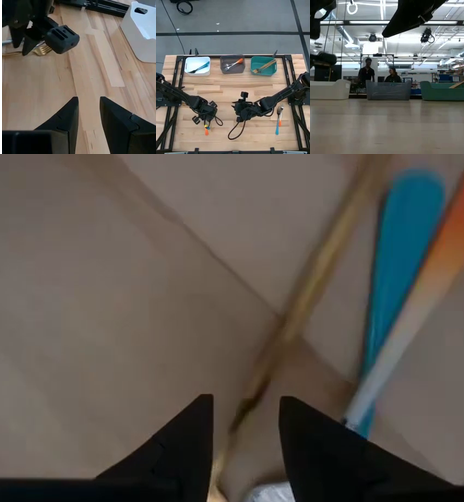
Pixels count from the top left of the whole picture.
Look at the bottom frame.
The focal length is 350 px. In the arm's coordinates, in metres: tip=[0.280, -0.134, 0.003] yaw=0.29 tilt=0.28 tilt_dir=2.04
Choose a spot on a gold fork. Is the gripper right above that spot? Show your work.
Gold fork: at (307, 307)
Going straight down, the gripper lands at: (252, 406)
Error right in the picture: about 0.019 m
Error up in the picture: about 0.034 m
Picture right, in the arm's axes = (cos(yaw), sin(yaw)) = (cos(0.29), sin(0.29)) = (0.958, 0.286)
Picture up, in the arm's axes = (-sin(yaw), cos(yaw)) = (-0.286, 0.958)
Move = error right * picture right + error up * picture up = 0.019 * (0.958, 0.286) + 0.034 * (-0.286, 0.958) = (0.008, 0.038) m
Target = tip + move = (0.280, -0.134) + (0.008, 0.038) = (0.288, -0.096) m
Distance to move = sqrt(0.008^2 + 0.038^2) = 0.039 m
Lined up (within 0.02 m)? 0.039 >= 0.02, so no
